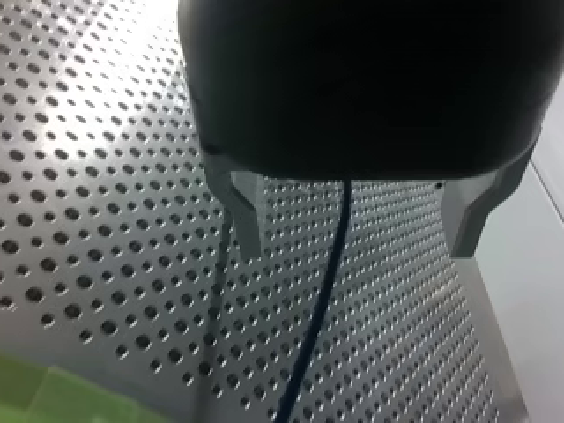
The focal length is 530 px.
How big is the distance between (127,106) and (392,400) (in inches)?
11.94

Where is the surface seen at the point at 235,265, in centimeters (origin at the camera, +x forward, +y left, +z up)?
(38.8, 3.4, -3.9)

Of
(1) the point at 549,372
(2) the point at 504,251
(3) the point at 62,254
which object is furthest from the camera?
(2) the point at 504,251

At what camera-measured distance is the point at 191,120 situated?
18.03 inches

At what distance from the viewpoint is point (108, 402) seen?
0.263 meters

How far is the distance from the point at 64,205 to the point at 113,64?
0.162m

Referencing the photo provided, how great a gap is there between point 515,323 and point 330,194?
0.812 metres

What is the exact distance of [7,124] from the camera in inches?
12.85

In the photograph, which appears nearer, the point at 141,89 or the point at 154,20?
the point at 141,89

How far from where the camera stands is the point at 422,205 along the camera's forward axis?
0.710m

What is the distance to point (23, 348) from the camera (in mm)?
253

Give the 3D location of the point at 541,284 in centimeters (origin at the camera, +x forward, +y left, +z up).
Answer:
(115.8, -57.8, -16.2)

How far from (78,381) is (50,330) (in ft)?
0.094

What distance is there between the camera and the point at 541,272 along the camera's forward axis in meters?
1.175

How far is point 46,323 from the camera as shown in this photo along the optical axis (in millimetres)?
268

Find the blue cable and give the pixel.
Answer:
(323, 309)

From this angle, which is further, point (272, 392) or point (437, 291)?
point (437, 291)

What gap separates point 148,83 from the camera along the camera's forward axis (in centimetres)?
44.8
